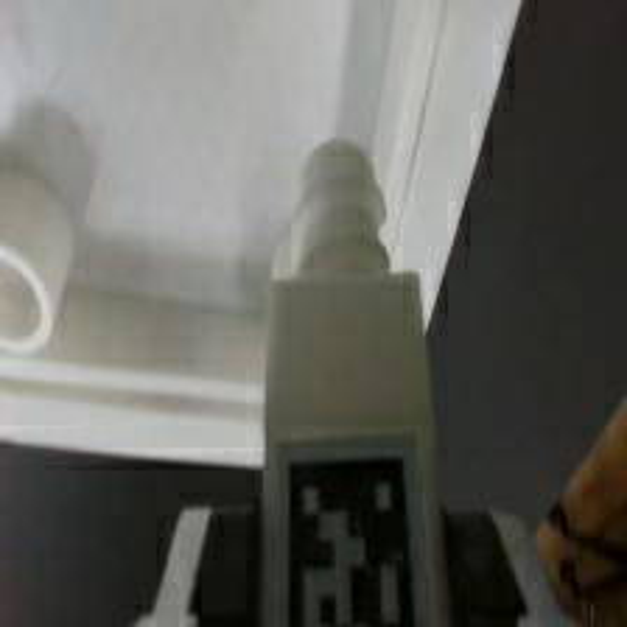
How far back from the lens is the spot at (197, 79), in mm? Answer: 156 mm
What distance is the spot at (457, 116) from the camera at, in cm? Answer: 14.1 cm
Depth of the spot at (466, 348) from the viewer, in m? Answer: 0.223 m
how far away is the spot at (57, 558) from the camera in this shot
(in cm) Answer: 27.8 cm
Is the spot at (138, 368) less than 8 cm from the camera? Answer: No
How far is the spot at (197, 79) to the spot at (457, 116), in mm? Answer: 89 mm
